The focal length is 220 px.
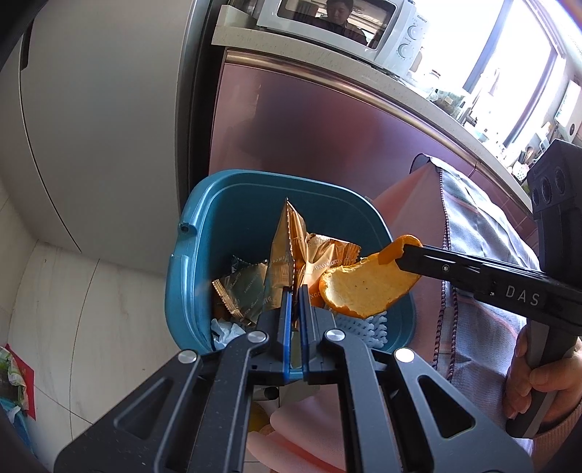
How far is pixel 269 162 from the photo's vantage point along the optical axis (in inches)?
19.71

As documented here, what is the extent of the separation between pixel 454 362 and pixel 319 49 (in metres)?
0.46

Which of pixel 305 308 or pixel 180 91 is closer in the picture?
pixel 305 308

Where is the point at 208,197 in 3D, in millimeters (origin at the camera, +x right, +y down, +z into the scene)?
(-77, -34, 191)

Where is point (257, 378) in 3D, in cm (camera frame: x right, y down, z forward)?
(-1.2, 4.9, 6.4)

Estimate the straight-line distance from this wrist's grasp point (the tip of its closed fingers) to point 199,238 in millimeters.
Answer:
90

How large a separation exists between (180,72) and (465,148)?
0.67 meters

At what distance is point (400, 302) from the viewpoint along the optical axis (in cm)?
17.0

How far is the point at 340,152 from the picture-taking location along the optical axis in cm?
47.7

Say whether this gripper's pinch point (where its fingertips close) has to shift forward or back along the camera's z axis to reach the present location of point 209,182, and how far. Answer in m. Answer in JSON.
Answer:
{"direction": "forward", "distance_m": 0.063}

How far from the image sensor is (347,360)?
62 millimetres

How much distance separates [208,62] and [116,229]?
20.63 inches

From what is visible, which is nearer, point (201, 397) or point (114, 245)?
point (201, 397)

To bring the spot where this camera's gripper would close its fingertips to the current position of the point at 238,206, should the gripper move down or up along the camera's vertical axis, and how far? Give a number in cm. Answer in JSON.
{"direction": "up", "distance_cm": 6.6}

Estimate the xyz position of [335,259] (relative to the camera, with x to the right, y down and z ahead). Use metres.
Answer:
(0.030, 0.018, 0.160)

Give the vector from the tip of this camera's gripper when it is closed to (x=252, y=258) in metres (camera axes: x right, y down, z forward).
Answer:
(-0.058, -0.001, 0.179)

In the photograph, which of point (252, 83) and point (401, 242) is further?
point (252, 83)

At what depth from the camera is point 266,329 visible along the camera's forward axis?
8.3cm

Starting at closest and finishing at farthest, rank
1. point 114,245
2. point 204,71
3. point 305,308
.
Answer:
1. point 305,308
2. point 204,71
3. point 114,245

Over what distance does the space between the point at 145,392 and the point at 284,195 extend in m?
0.23

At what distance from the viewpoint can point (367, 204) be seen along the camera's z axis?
0.798 feet

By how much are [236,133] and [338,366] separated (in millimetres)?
477

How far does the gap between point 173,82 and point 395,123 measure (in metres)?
0.44

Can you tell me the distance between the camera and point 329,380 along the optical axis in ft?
0.21

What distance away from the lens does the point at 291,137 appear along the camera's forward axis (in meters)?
0.45

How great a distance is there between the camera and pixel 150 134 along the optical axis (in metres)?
0.33

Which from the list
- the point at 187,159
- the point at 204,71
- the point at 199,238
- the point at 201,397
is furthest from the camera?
the point at 187,159
